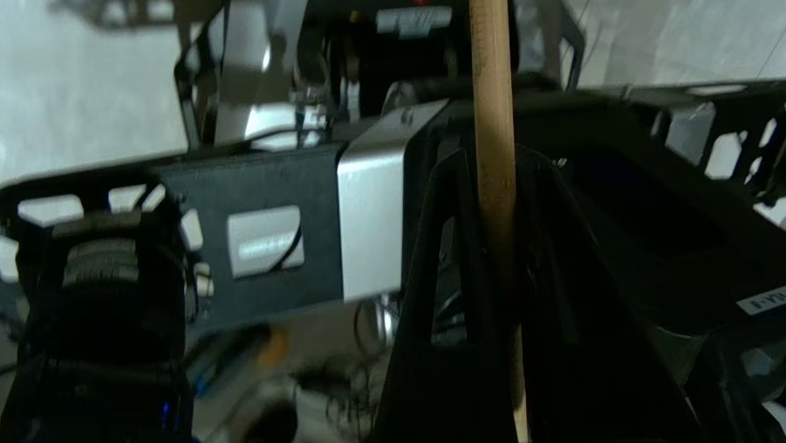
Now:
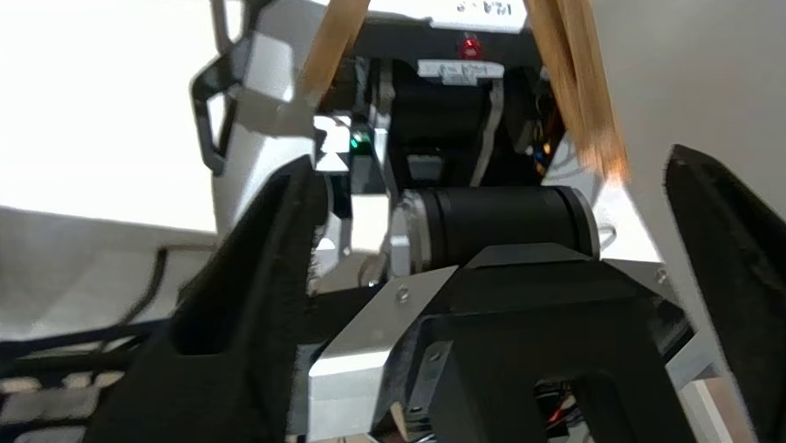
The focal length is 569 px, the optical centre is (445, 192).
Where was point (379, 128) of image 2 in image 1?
[351, 100]
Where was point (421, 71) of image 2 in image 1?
[380, 25]
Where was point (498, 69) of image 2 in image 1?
[447, 13]
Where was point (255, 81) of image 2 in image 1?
[233, 54]
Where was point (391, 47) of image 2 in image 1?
[350, 1]
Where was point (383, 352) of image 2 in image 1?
[398, 151]
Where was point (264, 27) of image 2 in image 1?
out of view
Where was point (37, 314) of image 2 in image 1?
hidden
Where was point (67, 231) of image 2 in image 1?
hidden
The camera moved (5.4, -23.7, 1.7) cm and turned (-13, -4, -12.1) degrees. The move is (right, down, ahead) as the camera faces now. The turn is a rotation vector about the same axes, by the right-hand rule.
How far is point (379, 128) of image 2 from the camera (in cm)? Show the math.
Same point in image 1: (351, 100)
Lens distortion: small
Without the rotation = (351, 100) rotated by (13, 4, 12.1) degrees = (423, -53)
Parallax in y = -53 - 128 = -181 px
Pixels from centre = -53 - 192 = -245 px
Depth = (focal length * move down - pixels from centre * move ahead) / parallax = (569 * (-23.7) - (-245) * 1.7) / (-181) = (-13485.3 - (-416.5)) / (-181) = -13068.8 / (-181) = 72.2 cm
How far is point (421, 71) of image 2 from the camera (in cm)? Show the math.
Same point in image 1: (380, 25)
Lens distortion: small
Without the rotation = (380, 25) rotated by (13, 4, 12.1) degrees = (470, -133)
Parallax in y = -133 - 71 = -204 px
Pixels from centre = -133 - 192 = -325 px
Depth = (focal length * move down - pixels from centre * move ahead) / parallax = (569 * (-23.7) - (-325) * 1.7) / (-204) = (-13485.3 - (-552.5)) / (-204) = -12932.8 / (-204) = 63.4 cm
